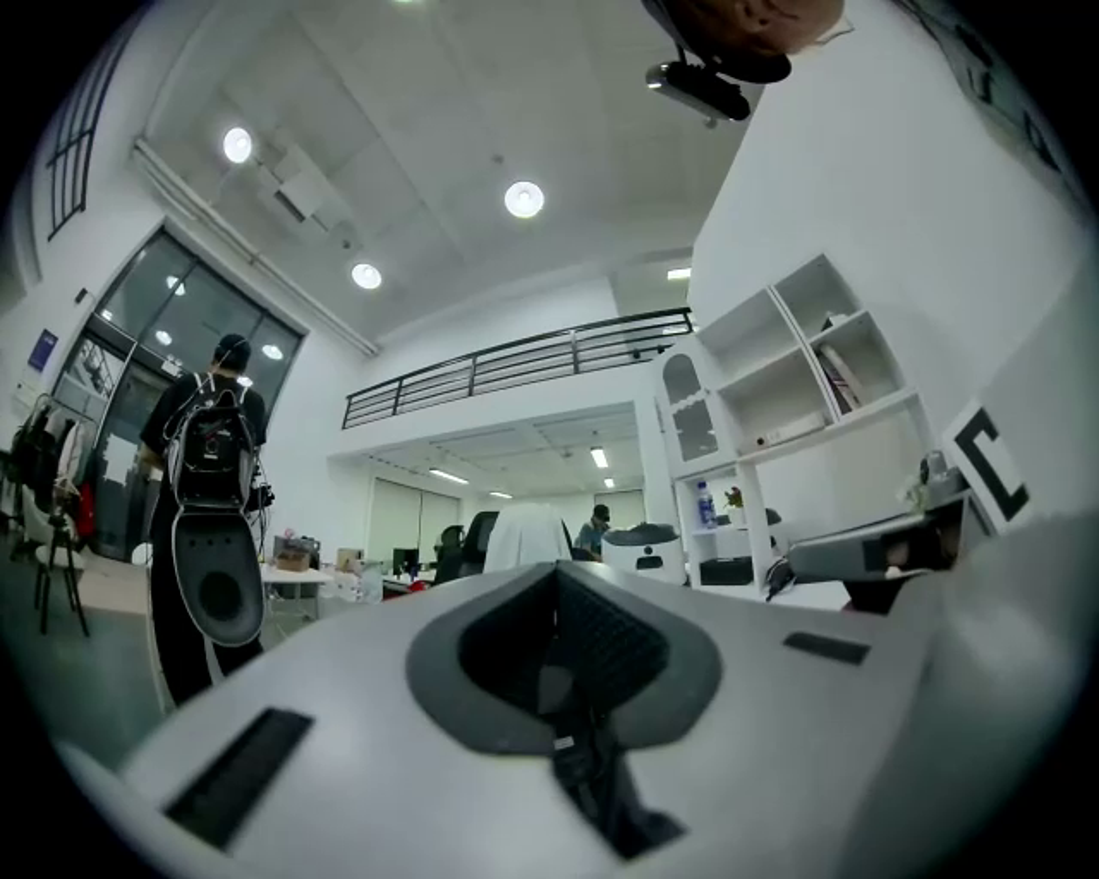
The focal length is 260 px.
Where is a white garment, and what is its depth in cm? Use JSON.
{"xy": [528, 536], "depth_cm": 74.1}
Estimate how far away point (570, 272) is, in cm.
382.5
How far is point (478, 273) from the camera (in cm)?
401.2
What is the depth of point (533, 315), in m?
3.881
